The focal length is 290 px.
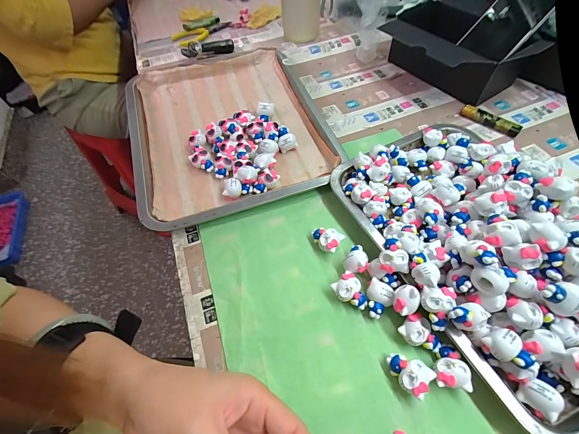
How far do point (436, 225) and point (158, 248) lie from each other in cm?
118.6

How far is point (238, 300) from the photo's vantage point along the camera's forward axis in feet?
0.936

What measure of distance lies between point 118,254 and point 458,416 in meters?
1.311

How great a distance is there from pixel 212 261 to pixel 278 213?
9.3 centimetres

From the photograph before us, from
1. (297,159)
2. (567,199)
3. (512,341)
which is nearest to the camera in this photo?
(512,341)

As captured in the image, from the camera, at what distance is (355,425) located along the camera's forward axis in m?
0.223

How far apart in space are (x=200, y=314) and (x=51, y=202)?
160.8cm

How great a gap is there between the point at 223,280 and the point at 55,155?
1956mm

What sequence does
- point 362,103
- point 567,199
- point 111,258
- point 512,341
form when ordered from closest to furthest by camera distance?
point 512,341
point 567,199
point 362,103
point 111,258

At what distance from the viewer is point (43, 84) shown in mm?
763

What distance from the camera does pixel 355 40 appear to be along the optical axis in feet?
1.788

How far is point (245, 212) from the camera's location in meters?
0.343

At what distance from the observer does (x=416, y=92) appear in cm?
47.3

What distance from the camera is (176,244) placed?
0.328 meters

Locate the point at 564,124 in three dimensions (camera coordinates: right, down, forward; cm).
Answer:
(39.1, -13.1, 40.9)

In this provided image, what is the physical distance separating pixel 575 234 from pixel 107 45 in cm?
108.3

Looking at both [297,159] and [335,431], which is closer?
[335,431]

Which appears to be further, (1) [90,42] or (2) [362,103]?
(1) [90,42]

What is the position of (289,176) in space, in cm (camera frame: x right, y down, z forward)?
(0.0, -5.3, 37.9)

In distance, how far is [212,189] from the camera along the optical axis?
0.366 m

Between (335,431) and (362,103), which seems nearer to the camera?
(335,431)

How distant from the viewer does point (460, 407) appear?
8.91 inches

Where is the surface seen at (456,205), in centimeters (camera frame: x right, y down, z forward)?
(17.4, -1.1, 30.0)
